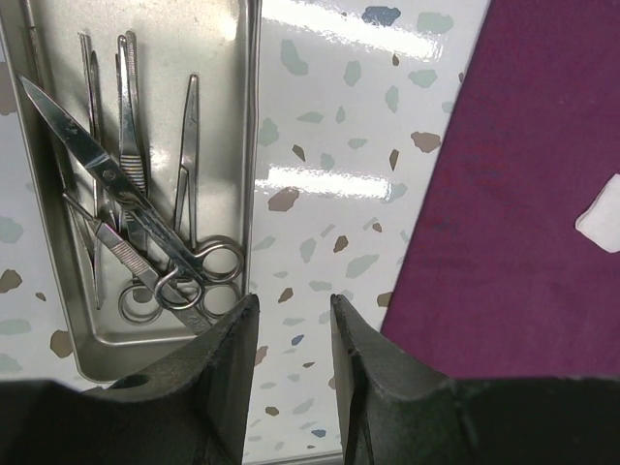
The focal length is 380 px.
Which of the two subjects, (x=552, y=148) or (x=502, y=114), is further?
(x=552, y=148)

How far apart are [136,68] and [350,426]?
165 mm

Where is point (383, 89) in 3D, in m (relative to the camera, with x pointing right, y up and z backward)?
(0.036, 0.078, -0.200)

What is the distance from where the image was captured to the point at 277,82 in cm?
18.4

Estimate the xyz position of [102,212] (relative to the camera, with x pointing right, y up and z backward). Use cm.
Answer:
(-10.6, 1.1, -18.6)

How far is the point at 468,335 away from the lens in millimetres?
313

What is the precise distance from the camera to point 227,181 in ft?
0.653

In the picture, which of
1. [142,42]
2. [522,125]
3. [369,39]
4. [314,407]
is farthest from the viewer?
[314,407]

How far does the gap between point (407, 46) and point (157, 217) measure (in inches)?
6.03

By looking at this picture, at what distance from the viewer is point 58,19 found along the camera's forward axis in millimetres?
150

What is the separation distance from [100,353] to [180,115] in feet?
0.466

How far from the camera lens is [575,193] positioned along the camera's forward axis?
0.890ft

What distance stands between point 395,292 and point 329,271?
5.5 centimetres

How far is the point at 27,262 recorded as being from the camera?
0.189m

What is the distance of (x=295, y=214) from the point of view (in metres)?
0.220

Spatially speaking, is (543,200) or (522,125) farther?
(543,200)

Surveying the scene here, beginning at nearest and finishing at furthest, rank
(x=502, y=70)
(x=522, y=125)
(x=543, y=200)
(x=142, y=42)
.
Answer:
(x=142, y=42)
(x=502, y=70)
(x=522, y=125)
(x=543, y=200)

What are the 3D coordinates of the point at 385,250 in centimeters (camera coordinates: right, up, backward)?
(4.5, -1.0, -25.0)

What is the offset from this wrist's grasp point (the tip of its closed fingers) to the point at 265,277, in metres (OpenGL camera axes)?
(-0.023, -0.002, -0.086)

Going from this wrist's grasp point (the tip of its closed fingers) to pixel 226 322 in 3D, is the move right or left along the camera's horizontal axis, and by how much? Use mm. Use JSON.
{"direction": "left", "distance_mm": 18}

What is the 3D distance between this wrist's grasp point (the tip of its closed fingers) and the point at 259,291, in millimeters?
94

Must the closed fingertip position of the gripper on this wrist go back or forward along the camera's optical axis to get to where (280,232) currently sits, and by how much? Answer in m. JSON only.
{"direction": "forward", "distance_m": 0.074}

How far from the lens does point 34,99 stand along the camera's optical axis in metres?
0.140

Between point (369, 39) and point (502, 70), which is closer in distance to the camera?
point (369, 39)

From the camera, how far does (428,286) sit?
27.3 cm

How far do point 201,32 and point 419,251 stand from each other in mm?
181

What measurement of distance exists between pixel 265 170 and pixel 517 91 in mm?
154
